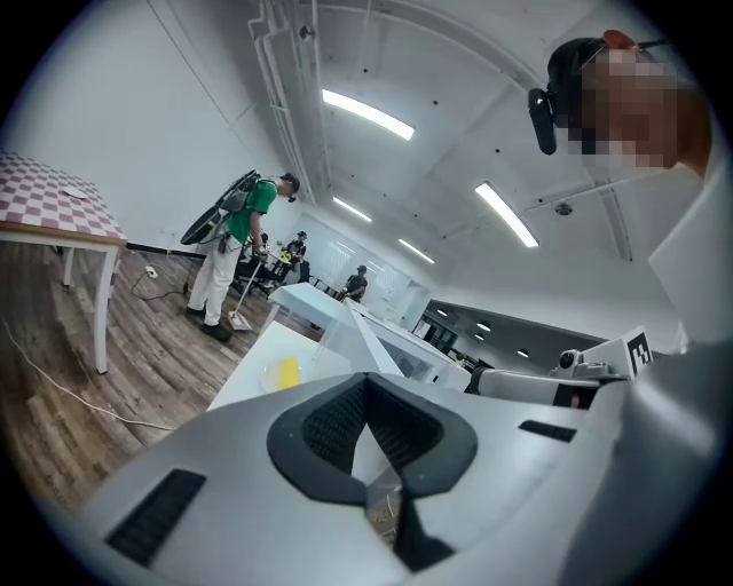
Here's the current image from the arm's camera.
Along the viewing axis, the spot at [376, 286] lies beyond the spot at [252, 291] by two hundred eighty-three centimetres.
Comparing the spot at [241, 354] and the spot at [463, 172], the smaller distance from the camera belongs to the spot at [241, 354].
The spot at [212, 351] is at a depth of one hundred twelve centimetres.
The Euclidean distance from the spot at [252, 291] to the spot at [376, 286] measures three hundred seventy-five centimetres.
The Euclidean distance from the spot at [212, 351] to the spot at [399, 232] measures five hundred sixty-eight centimetres.
The Euclidean distance from the spot at [463, 172] to the spot at [241, 354] measures four hundred seven centimetres.
